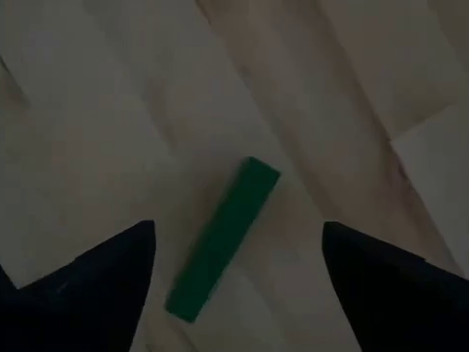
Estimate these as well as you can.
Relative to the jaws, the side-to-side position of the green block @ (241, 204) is 3 mm to the right.
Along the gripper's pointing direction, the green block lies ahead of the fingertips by 30 mm.
